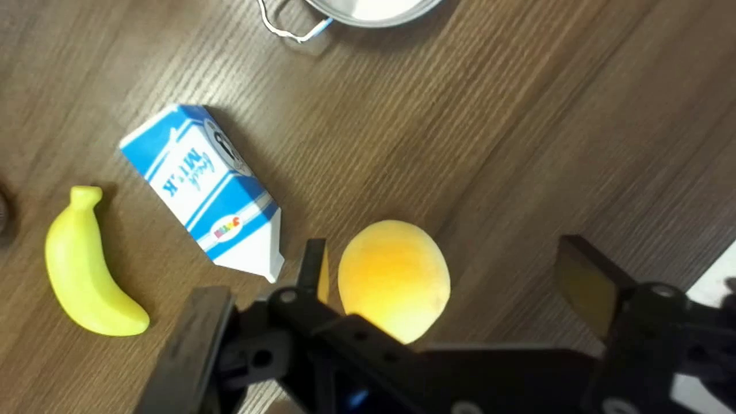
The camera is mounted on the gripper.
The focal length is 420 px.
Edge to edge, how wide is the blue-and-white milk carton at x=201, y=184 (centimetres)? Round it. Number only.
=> 5
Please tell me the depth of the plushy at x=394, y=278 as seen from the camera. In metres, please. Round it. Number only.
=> 0.21
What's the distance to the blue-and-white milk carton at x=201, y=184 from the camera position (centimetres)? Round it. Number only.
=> 22
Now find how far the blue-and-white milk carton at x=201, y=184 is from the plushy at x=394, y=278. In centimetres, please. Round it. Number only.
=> 11
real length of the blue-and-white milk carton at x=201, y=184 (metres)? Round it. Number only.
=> 0.10
